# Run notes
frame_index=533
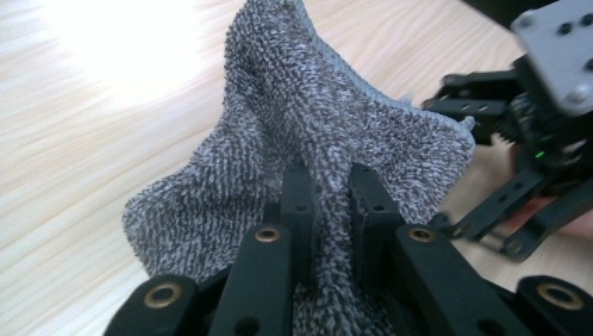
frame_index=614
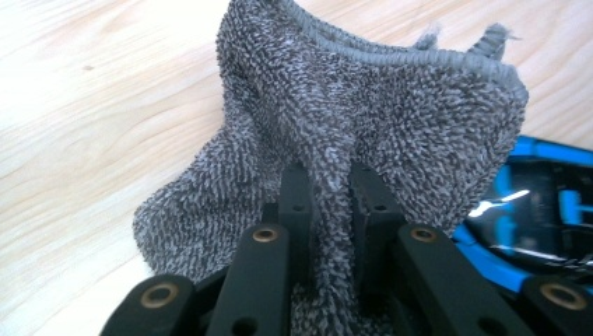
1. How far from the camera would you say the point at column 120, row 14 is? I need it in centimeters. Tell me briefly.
Looks like 16.5 centimetres.
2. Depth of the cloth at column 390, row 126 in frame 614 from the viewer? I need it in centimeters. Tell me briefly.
Roughly 10.9 centimetres from the viewpoint.
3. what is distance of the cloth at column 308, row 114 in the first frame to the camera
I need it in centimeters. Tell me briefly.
Roughly 10.4 centimetres.
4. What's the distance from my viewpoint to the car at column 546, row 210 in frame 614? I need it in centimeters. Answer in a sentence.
I'd say 10.2 centimetres.
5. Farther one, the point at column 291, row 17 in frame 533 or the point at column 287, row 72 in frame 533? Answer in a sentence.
My answer is the point at column 291, row 17 in frame 533.
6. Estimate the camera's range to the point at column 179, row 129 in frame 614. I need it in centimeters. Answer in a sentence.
It's about 14.3 centimetres away.
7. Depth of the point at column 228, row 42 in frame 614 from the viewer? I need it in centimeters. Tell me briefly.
Roughly 12.8 centimetres from the viewpoint.
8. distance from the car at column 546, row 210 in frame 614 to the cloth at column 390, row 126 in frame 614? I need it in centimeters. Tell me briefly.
Around 5.9 centimetres.
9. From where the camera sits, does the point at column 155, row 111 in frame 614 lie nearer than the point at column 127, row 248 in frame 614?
No
